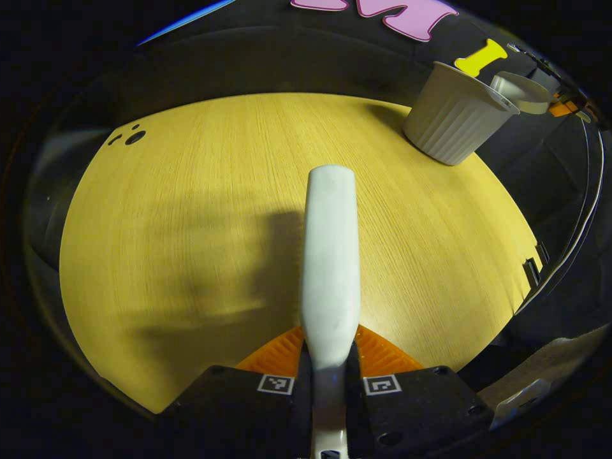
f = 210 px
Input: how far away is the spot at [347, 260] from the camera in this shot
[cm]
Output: About 11.0 cm from the camera.
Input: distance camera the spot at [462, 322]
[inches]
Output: Maybe 7.6 in.
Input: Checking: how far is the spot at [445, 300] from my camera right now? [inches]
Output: That's 8.1 in.
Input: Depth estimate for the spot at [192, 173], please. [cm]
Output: Somewhere near 24.7 cm.
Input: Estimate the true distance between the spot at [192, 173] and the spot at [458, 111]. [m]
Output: My estimate is 0.460 m.
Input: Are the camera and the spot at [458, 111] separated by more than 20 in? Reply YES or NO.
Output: NO.
